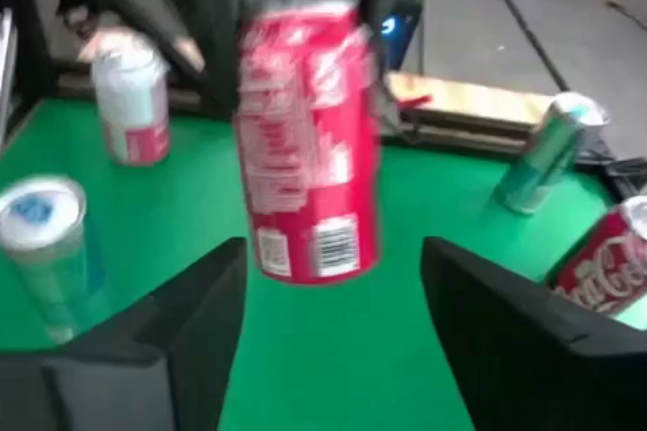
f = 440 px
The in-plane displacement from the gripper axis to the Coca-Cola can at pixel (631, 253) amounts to 245mm to the right and 113mm down.
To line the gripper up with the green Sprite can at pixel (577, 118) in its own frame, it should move 254mm to the right and 32mm down.
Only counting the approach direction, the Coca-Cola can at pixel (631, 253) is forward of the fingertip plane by 202mm.
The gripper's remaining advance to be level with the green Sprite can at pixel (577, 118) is 320mm.
